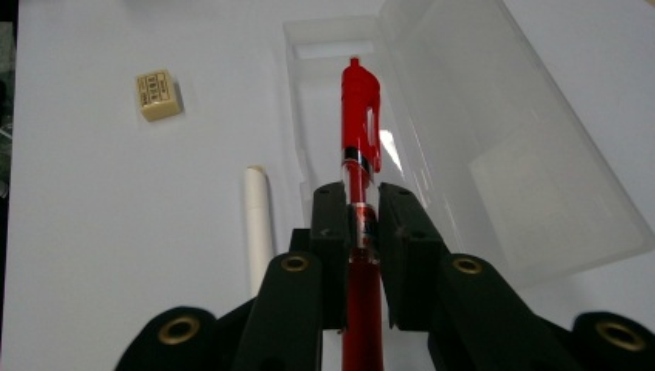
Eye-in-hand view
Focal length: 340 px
Question: distance from camera to the red pen located at (360,85)? A rough figure will do.
Answer: 12cm

Question: distance from the small beige eraser located at (155,88) to the white stick located at (258,218)? A rough figure will do.
Answer: 12cm

Question: Please report the distance between the lens and the white stick located at (258,218). A rough figure will do.
Answer: 19cm

Question: i wonder if the small beige eraser located at (155,88) is wider than 6cm
True or false?
Answer: false

